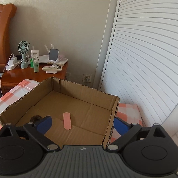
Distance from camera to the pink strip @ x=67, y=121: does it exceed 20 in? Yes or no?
no
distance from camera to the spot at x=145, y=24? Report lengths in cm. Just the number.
34.3
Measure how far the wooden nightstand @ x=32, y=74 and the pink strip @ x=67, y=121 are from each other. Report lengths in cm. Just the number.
48.7
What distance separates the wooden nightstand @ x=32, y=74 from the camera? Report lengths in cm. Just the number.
59.7
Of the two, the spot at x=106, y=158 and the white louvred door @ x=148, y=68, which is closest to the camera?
spot at x=106, y=158
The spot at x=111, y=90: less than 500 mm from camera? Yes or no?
no
